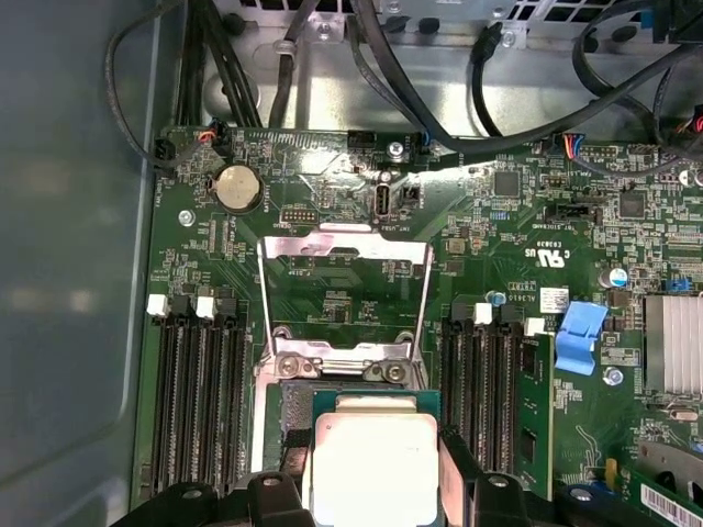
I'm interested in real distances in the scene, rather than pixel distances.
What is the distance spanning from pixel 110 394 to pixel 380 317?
116 mm

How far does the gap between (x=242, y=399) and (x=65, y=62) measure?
14.2cm

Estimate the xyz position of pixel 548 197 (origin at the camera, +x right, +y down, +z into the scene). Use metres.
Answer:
(0.092, -0.033, 0.200)

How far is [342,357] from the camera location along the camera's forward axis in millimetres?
188

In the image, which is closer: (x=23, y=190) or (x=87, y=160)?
(x=23, y=190)

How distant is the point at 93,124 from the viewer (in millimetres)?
156

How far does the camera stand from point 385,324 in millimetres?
195

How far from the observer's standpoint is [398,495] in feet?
0.47

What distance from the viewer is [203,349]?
191 millimetres

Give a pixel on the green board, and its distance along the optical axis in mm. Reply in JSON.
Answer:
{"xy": [495, 242], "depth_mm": 198}

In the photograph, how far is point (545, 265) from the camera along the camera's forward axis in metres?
0.20

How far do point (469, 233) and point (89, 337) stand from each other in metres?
0.16

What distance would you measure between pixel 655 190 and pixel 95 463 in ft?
0.87

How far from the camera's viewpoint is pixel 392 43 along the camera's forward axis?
0.22 m

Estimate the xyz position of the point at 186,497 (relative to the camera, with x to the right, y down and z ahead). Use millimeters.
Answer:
(-39, 54, 102)

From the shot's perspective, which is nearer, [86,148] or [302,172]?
[86,148]

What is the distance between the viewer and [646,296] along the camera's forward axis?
0.631 ft

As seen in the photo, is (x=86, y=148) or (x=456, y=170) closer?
(x=86, y=148)
